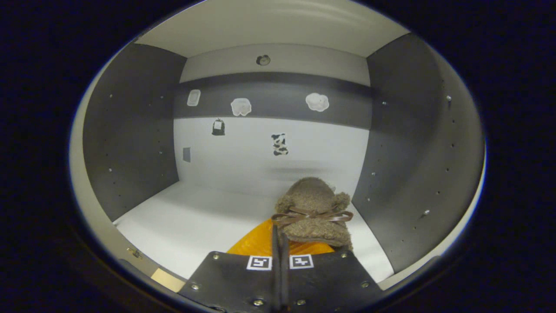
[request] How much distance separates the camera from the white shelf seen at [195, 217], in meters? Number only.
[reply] 0.21
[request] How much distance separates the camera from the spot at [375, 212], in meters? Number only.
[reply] 0.20
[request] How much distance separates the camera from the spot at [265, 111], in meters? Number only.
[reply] 0.26
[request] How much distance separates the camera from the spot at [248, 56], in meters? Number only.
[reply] 0.22
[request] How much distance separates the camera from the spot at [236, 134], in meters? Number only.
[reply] 0.27
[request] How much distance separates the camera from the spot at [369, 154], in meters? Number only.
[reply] 0.25
